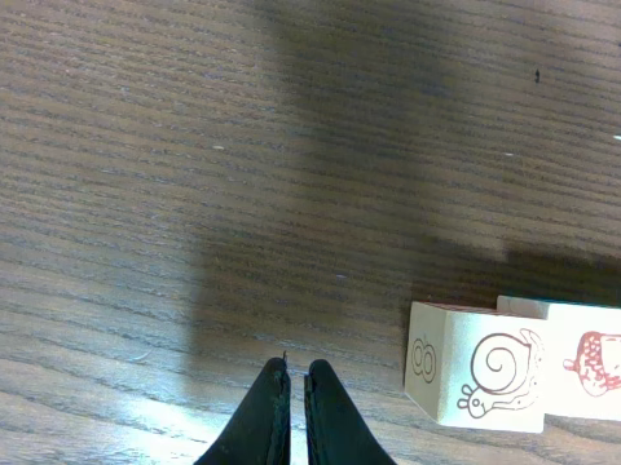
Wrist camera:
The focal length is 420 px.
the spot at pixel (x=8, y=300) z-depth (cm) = 12.6
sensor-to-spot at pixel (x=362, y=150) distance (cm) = 14.4
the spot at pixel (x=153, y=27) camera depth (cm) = 13.7
